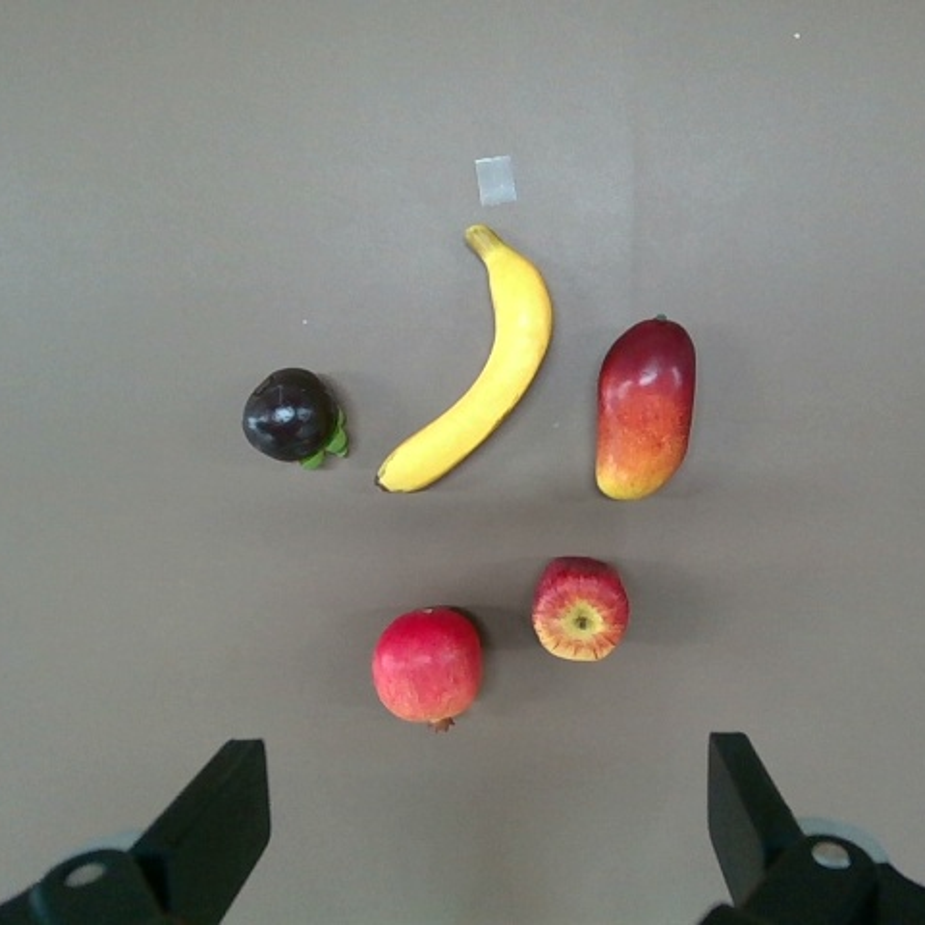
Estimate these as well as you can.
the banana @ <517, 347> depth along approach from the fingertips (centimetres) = 33.3
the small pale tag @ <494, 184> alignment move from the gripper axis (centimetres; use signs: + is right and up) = (-2.1, 22.4)
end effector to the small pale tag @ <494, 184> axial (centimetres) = 35.4
